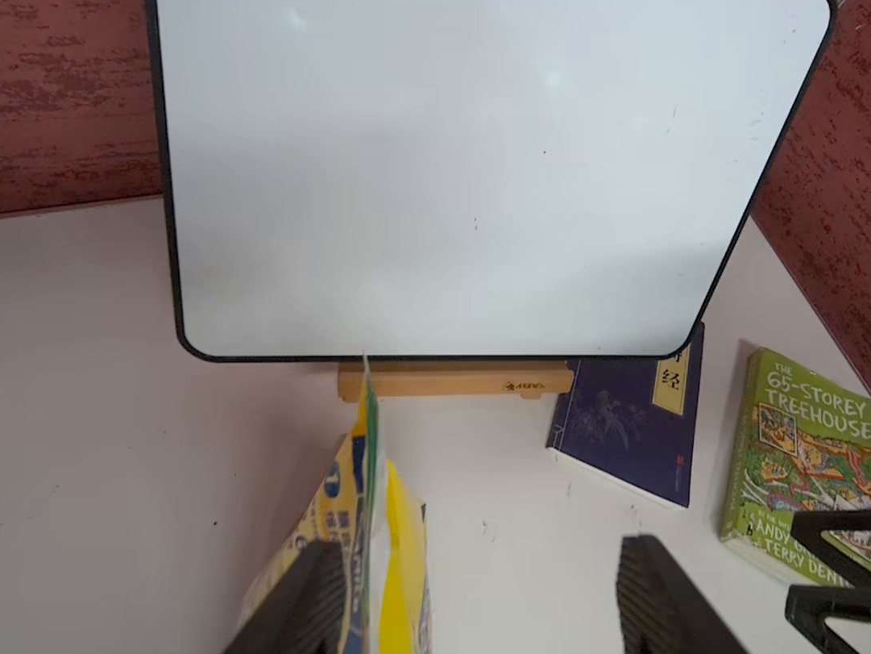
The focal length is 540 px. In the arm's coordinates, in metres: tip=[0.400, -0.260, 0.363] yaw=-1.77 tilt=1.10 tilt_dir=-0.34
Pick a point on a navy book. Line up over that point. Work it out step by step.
Navy book: pixel (624, 438)
Where the gripper would land: (342, 635)
Gap right in the picture ≈ 0.229 m
Gap up in the picture ≈ 0.141 m
Picture right, in the arm's axes = (cos(yaw), sin(yaw)) = (cos(-1.77), sin(-1.77)) = (-0.198, -0.980)
Picture up, in the arm's axes = (-sin(yaw), cos(yaw)) = (0.980, -0.198)
Move = gap right * picture right + gap up * picture up = 0.229 * (-0.198, -0.980) + 0.141 * (0.980, -0.198) = (0.093, -0.252) m
Goal = tip + move = (0.400, -0.260) + (0.093, -0.252) = (0.493, -0.512) m
Length of the move = sqrt(0.093^2 + (-0.252)^2) = 0.269 m
Lined up before the move (within 0.02 m)? 0.269 >= 0.02, so no
